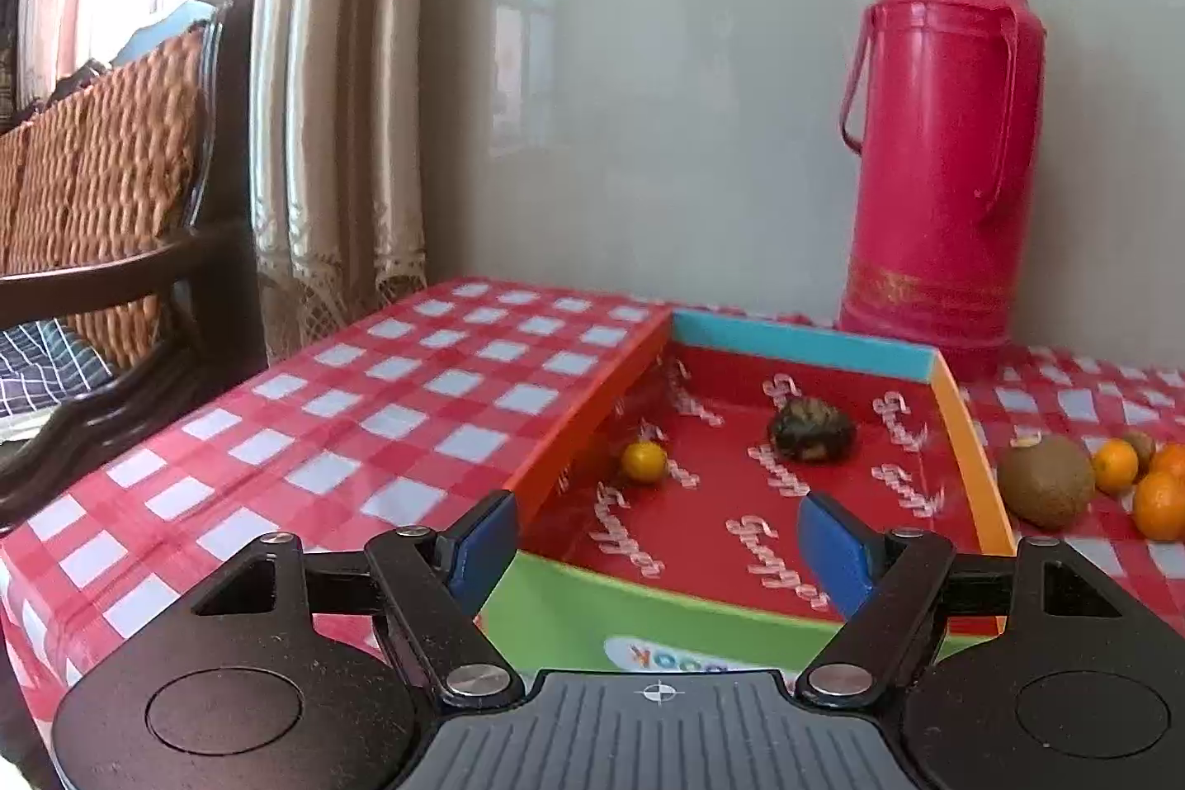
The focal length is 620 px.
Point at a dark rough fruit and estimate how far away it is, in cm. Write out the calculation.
Position in the image: (809, 429)
Opposite edges: (775, 414), (848, 450)
Size in pixels = sqrt((848 - 775)^2 + (450 - 414)^2) = 81 px
Real size ≈ 4.4 cm
Distance from the camera = focal length * real size / size in pixels = 620 * 4.4 / 81 = 33.7 cm
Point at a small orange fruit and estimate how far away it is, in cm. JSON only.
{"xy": [1162, 499], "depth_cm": 23.7}
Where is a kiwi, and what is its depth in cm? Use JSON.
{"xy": [1047, 481], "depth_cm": 25.5}
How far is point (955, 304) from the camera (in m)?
0.41
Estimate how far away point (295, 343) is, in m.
0.59
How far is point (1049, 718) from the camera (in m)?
0.05
